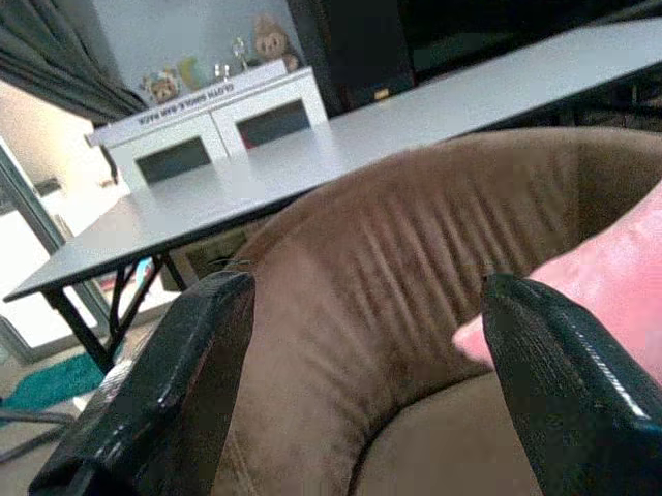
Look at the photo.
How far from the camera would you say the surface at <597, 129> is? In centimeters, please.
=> 65.3 cm
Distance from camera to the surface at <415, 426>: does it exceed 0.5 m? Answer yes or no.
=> Yes
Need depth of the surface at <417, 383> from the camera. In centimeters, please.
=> 69.0 cm
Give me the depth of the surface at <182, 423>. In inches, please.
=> 2.4 in
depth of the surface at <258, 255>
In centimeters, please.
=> 64.5 cm
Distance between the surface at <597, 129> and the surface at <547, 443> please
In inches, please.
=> 28.6 in
